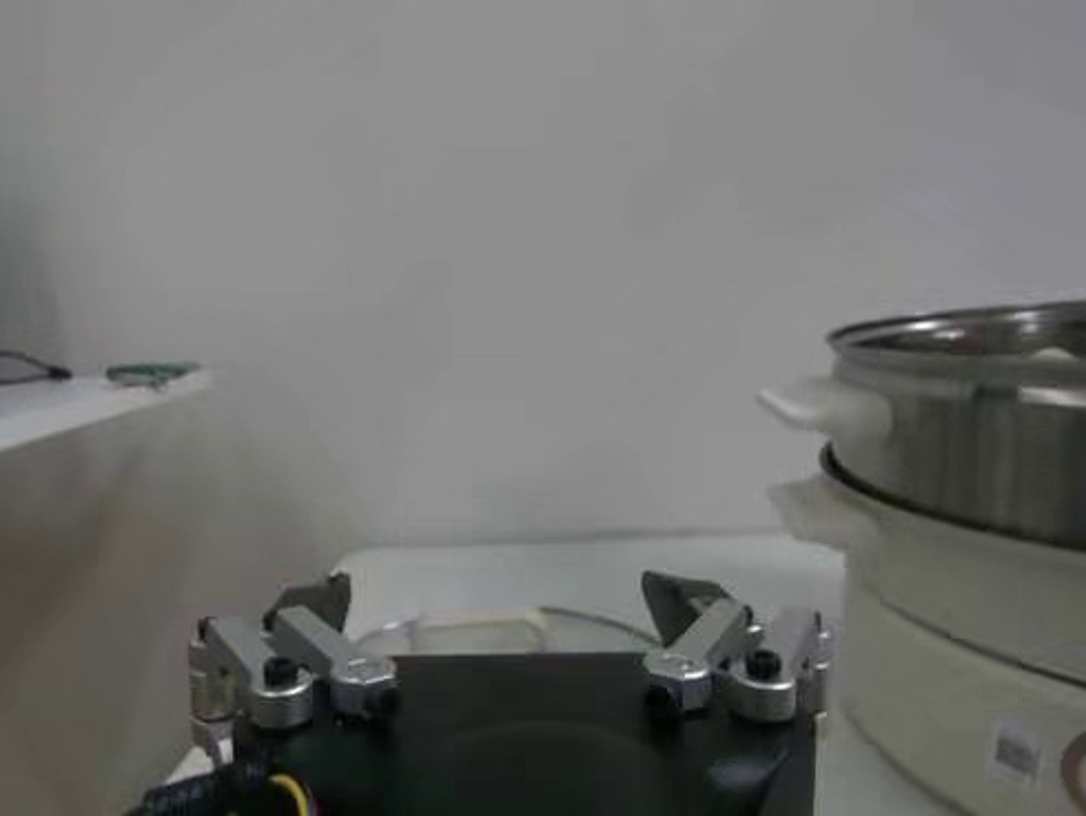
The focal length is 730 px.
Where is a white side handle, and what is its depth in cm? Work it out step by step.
Position in the image: (825, 406)
Edges: (769, 389), (890, 427)
Size in the image = sqrt((890 - 769)^2 + (427 - 389)^2) = 127 px
Real size ≈ 6.4 cm
Depth = focal length * real size / size in the image = 730 * 6.4 / 127 = 36.8 cm
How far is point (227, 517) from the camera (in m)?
0.814
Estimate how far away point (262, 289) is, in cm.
76.3
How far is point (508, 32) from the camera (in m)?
0.681
